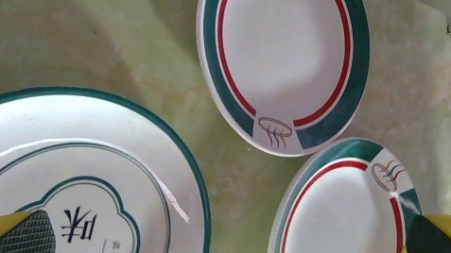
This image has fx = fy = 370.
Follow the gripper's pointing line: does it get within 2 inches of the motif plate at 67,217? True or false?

false

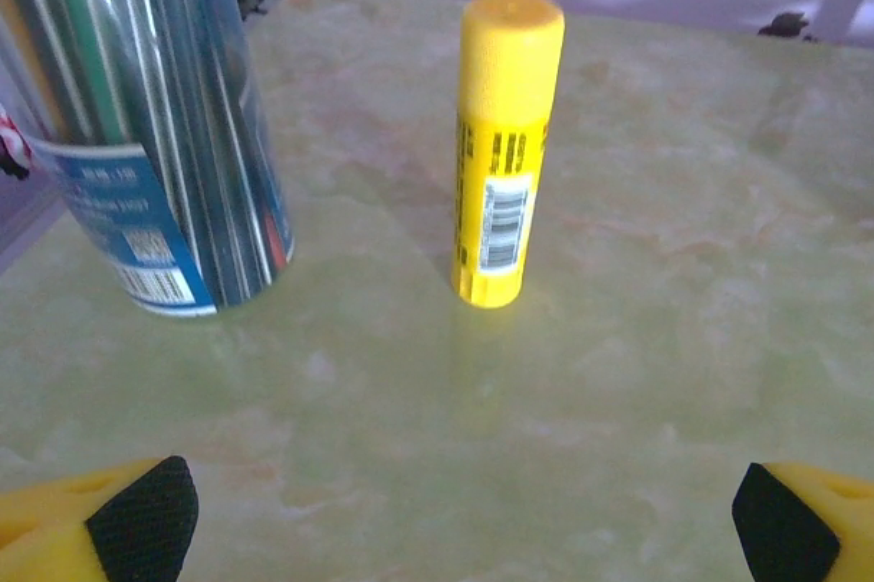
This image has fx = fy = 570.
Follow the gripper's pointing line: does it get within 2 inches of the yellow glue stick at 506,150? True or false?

true

